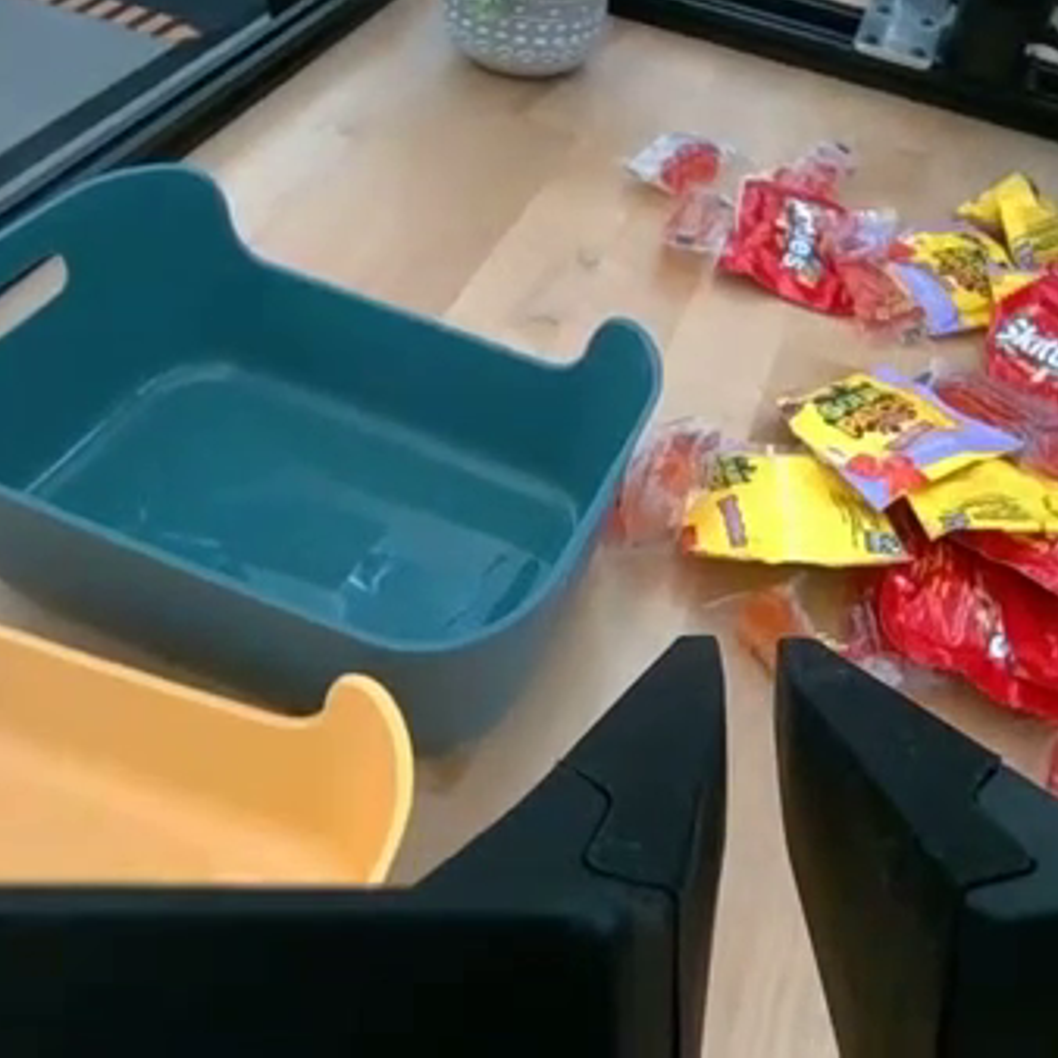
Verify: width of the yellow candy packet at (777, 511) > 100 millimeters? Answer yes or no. No
